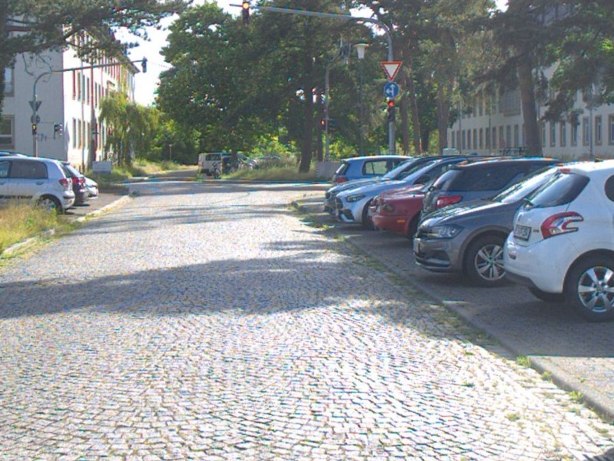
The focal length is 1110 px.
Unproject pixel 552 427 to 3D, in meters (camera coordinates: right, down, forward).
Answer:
(1.44, 1.10, 6.71)

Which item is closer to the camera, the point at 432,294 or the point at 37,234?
the point at 432,294

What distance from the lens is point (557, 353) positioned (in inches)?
358

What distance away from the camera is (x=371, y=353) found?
856cm

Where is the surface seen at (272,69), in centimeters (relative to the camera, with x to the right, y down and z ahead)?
(-225, -986, 7118)

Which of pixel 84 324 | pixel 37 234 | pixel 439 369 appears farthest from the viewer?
pixel 37 234

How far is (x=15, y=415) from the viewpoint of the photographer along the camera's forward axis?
6.67m

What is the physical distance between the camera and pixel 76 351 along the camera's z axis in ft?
28.5

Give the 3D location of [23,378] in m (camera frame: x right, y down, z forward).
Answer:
(-1.98, 0.99, 7.73)

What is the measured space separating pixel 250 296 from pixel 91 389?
195 inches

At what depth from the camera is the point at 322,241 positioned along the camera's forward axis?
67.8 feet

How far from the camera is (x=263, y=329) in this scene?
9895 millimetres

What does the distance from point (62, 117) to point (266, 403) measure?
234 ft

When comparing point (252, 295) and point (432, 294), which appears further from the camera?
point (432, 294)

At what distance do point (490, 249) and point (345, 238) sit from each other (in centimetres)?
822

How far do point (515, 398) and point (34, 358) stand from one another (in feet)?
11.7

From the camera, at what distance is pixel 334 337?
9495 mm

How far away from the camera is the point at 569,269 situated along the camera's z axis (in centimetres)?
1079

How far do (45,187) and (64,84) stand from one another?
4983 centimetres

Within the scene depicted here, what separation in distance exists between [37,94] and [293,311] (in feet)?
222

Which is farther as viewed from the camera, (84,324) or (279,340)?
(84,324)

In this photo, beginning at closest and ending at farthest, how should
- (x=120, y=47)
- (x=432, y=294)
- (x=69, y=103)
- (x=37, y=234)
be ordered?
(x=432, y=294), (x=37, y=234), (x=120, y=47), (x=69, y=103)

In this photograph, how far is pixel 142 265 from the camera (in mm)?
15624
